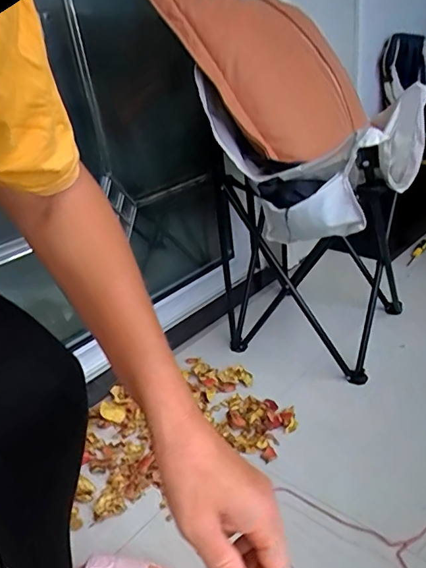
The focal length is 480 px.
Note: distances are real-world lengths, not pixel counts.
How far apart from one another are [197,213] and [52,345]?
1.320 metres

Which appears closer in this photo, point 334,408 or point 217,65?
point 217,65

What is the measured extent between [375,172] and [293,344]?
0.688 meters

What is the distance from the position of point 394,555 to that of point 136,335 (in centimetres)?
62.3

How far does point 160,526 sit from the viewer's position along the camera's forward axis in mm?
810

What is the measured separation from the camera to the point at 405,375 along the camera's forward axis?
46.18 inches

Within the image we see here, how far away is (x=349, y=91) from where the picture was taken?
38.87 inches

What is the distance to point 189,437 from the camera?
305 mm

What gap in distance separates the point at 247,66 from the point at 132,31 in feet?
1.764

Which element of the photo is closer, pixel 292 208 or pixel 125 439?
pixel 292 208

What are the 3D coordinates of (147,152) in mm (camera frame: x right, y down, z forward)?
(-250, -502, 1876)

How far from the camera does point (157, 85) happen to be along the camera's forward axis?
1.370 metres

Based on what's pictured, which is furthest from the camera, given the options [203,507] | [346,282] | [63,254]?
[346,282]

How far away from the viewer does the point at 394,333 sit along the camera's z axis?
49.32 inches

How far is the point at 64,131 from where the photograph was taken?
1.159 feet

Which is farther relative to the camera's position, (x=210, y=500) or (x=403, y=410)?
(x=403, y=410)

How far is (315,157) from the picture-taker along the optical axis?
0.834 m

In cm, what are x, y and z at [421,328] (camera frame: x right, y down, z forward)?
(56.8, 12.2, 128.0)

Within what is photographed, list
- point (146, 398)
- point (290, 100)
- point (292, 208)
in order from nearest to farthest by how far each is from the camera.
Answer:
point (146, 398) < point (292, 208) < point (290, 100)

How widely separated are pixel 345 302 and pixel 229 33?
0.830 m

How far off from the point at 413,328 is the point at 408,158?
0.462 m

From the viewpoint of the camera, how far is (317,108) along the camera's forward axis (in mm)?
901

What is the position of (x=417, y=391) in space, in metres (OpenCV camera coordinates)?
(0.497, 0.260, 1.133)
